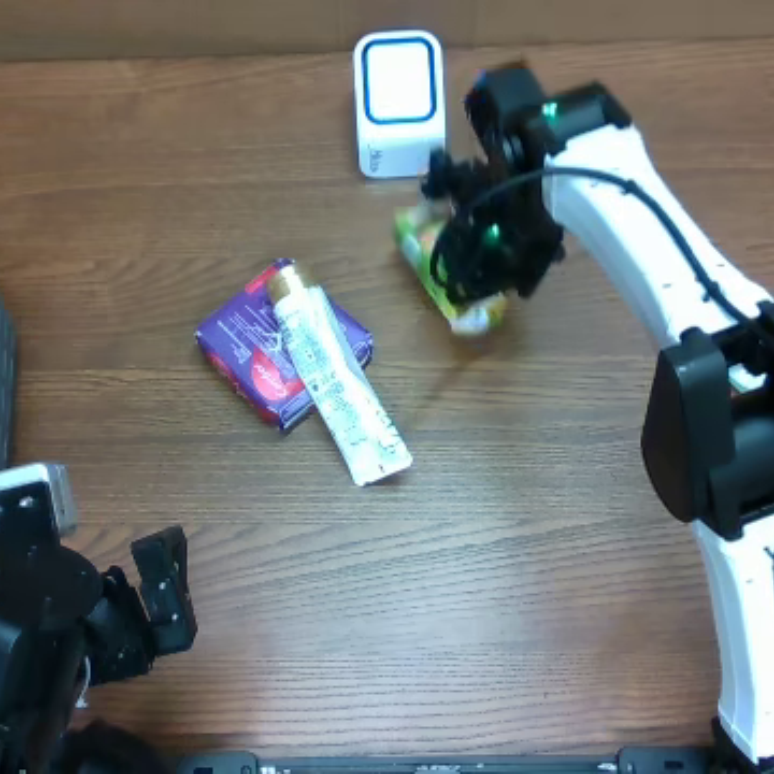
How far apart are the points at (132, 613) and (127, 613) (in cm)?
0.2
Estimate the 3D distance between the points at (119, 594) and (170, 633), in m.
0.05
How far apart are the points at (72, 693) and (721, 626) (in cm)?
41.8
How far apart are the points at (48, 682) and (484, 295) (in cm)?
49.6
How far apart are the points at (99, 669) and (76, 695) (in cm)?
4.6
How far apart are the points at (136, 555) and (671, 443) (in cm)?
31.4
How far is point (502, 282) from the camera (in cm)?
80.8
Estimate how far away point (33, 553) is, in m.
0.45
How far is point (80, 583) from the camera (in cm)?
43.7
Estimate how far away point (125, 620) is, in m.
0.54
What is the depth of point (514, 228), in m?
0.76
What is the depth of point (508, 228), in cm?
77.3
